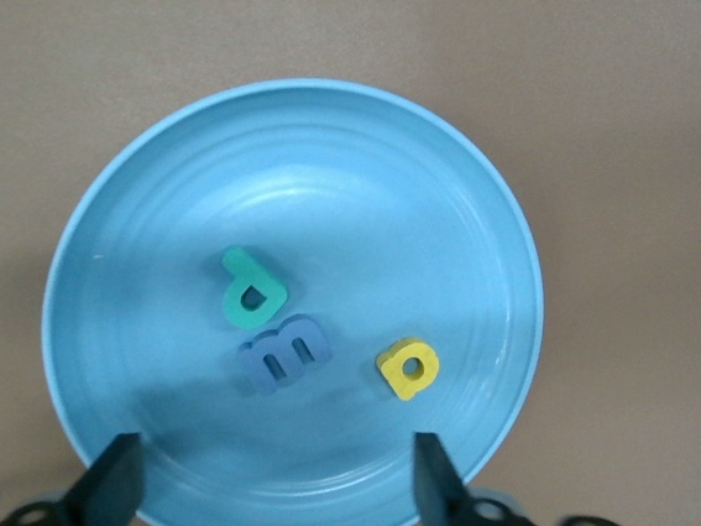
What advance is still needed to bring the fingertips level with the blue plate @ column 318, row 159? 3.7 centimeters
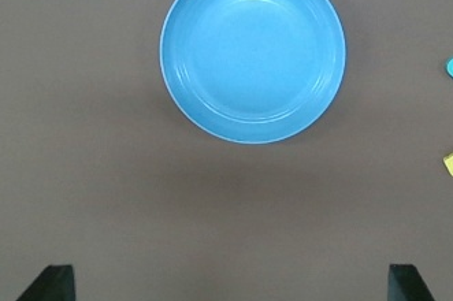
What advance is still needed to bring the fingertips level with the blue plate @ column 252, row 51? 42.4 centimeters
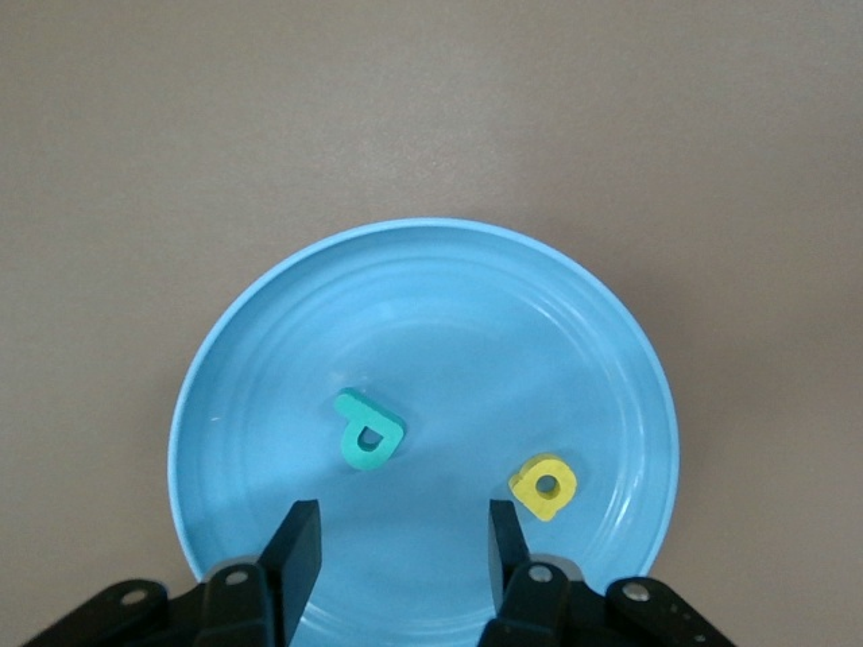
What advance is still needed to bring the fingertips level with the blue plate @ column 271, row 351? 4.7 centimeters
